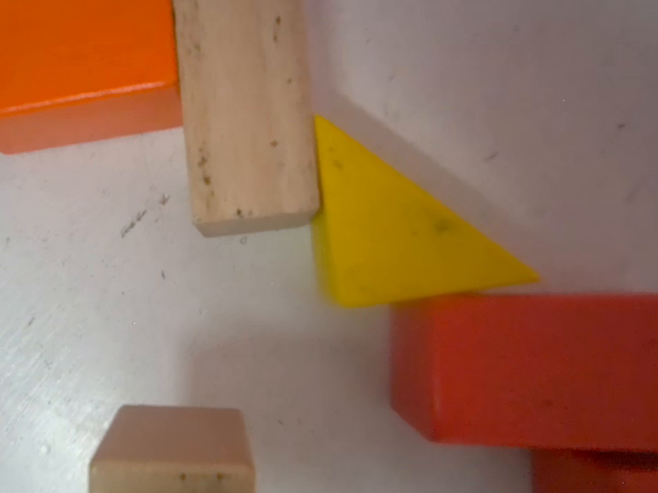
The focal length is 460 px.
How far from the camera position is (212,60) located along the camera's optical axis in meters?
0.107

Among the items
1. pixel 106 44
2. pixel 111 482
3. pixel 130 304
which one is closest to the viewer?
pixel 111 482

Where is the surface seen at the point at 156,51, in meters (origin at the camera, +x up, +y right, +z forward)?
(0.043, -0.040, 0.105)

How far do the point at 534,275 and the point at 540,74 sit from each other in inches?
2.39

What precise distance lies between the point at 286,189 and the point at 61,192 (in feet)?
0.232

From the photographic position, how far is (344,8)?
143 mm

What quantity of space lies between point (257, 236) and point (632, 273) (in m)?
0.096

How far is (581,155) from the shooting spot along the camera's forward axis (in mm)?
150

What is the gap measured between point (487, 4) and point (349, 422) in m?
0.112

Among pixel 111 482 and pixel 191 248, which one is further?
pixel 191 248

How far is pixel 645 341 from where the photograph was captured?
11.6 centimetres

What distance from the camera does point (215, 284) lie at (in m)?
0.131

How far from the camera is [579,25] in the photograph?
15.3 cm

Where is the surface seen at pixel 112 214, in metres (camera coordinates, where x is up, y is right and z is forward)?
(0.009, -0.063, 0.126)

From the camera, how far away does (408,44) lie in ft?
0.476

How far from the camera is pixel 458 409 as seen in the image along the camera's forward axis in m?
0.109

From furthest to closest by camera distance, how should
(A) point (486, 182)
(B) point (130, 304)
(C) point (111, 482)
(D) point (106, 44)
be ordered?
(A) point (486, 182) → (B) point (130, 304) → (D) point (106, 44) → (C) point (111, 482)

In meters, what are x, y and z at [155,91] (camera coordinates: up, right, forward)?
(0.035, -0.041, 0.106)

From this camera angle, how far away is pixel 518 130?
148 mm

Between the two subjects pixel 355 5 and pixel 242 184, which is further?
pixel 355 5

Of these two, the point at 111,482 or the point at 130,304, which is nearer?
the point at 111,482

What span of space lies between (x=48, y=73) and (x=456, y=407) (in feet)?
0.381

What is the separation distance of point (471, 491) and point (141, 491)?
0.322 feet
